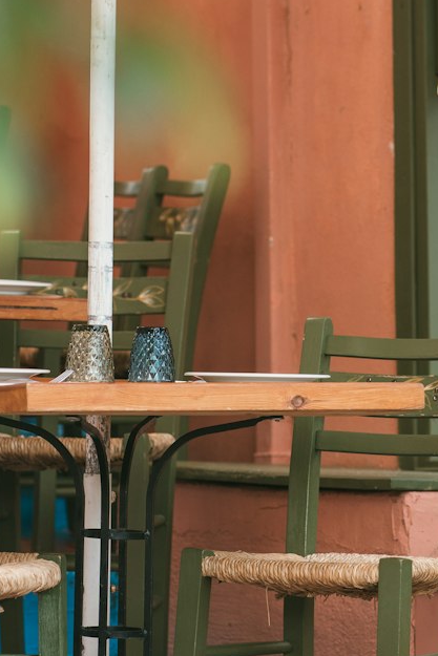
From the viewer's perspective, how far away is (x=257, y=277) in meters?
11.0

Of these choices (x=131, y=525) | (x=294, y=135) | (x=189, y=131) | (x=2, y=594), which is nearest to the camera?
(x=189, y=131)

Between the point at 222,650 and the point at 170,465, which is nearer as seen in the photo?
the point at 222,650

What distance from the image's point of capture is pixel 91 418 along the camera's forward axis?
709 cm

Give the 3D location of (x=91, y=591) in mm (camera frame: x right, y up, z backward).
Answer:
(-229, -476, -7116)

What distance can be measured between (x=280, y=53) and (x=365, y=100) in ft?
1.67

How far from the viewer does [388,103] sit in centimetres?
1035

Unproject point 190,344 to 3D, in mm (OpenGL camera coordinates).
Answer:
(-76, -45, -10529)

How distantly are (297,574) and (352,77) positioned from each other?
13.1ft

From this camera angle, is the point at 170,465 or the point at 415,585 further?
the point at 170,465

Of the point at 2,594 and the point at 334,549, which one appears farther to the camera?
the point at 334,549

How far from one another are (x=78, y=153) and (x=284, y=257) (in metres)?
3.16

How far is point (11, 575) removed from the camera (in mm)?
6158

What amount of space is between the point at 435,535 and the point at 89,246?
1934mm

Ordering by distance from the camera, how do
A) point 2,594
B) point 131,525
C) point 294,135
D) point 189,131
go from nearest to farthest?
point 189,131 → point 2,594 → point 131,525 → point 294,135

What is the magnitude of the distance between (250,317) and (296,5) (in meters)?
0.95

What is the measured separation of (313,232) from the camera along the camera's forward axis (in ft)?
35.3

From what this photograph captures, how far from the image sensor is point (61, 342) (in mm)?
9388

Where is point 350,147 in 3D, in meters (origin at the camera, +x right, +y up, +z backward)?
(0.35, 0.48, -10.50)

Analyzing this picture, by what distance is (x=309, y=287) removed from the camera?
10755 mm

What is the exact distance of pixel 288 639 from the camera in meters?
7.45

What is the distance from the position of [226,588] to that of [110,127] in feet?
10.2

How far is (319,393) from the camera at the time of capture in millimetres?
6295
